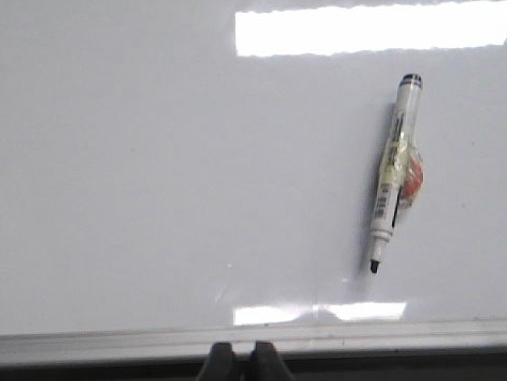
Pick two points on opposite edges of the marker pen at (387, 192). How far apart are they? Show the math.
True span ≈ 13.4 cm
Endpoints: (370, 267), (416, 74)
Span in pixels = sqrt((416 - 370)^2 + (267 - 74)^2) = 198 px
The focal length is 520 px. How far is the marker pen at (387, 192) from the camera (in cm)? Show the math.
Distance from the camera = focal length * true span / span in pixels = 520 * 13.4 / 198 = 35.2 cm
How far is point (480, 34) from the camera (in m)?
0.390
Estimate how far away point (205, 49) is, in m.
0.374
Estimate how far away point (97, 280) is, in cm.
33.3
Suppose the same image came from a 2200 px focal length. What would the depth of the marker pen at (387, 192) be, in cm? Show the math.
Distance from the camera = focal length * true span / span in pixels = 2200 * 13.4 / 198 = 148.9 cm
